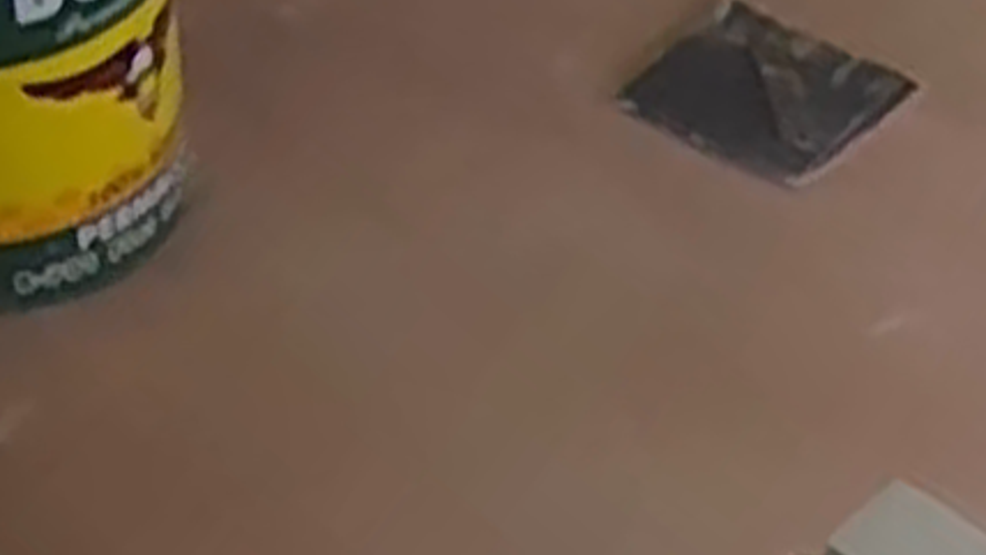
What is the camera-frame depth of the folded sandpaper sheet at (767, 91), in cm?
83.8
